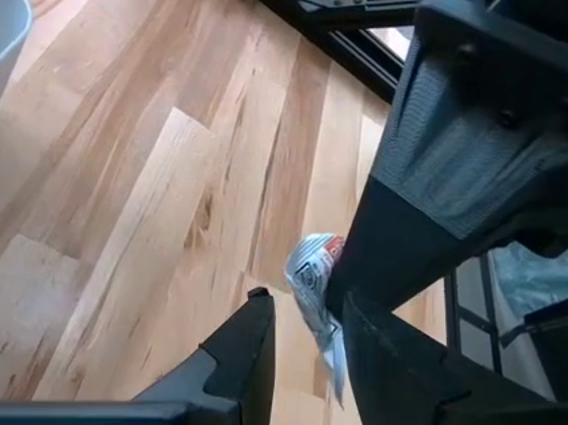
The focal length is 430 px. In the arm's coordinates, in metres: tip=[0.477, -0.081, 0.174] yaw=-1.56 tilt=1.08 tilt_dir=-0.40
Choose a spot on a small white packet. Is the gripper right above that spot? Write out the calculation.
Small white packet: pixel (318, 296)
Spot straight below the gripper: (104, 419)
Offset right in the picture ≈ 0.005 m
Offset up in the picture ≈ 0.008 m
Picture right, in the arm's axes = (cos(yaw), sin(yaw)) = (cos(-1.56), sin(-1.56)) = (0.011, -1.000)
Picture up, in the arm's axes = (-sin(yaw), cos(yaw)) = (1.000, 0.011)
Move = offset right × picture right + offset up × picture up = 0.005 × (0.011, -1.000) + 0.008 × (1.000, 0.011) = (0.008, -0.005) m
New position = tip + move = (0.477, -0.081) + (0.008, -0.005) = (0.485, -0.086) m
Length of the move = √(0.008² + (-0.005)²) = 0.009 m
Lined up (within 0.02 m)? 0.009 < 0.02, so yes
